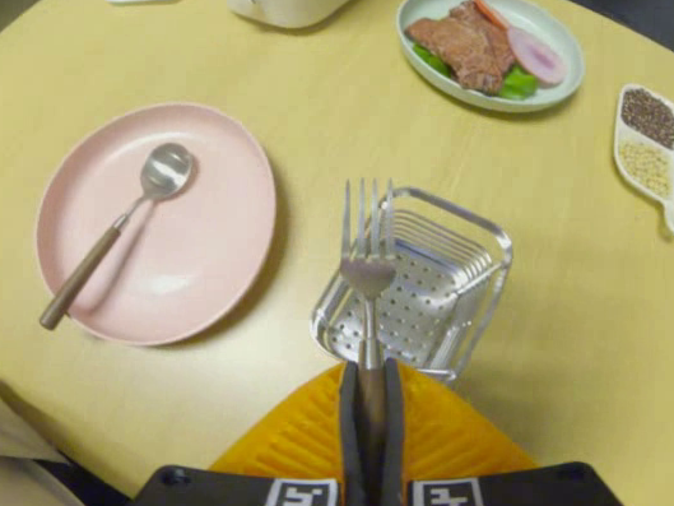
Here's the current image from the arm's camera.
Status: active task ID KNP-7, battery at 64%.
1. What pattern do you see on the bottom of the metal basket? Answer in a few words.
Rows of small round holes
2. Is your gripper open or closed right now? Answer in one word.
Closed
3. I'd like the distance from the camera to the round wooden table at (637, 326). [centimeters] Reply in plain English.
I'd say 28.1 centimetres.
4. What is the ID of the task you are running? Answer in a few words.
KNP-7
5. What's the depth to the spoon at (121, 228)? [centimeters] Reply in plain English.
About 29.8 centimetres from the camera.
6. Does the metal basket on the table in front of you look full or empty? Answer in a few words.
It looks empty
